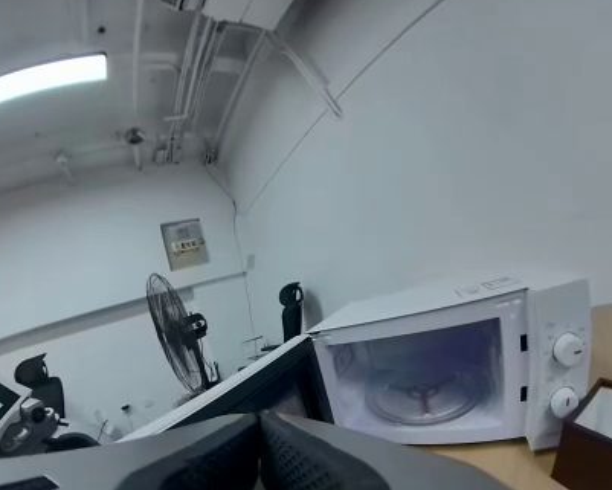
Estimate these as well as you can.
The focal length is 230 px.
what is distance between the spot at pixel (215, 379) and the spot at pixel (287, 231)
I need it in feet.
5.9 feet.
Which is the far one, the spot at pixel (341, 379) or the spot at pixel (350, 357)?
The spot at pixel (350, 357).
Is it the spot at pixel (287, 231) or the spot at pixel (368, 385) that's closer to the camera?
The spot at pixel (368, 385).
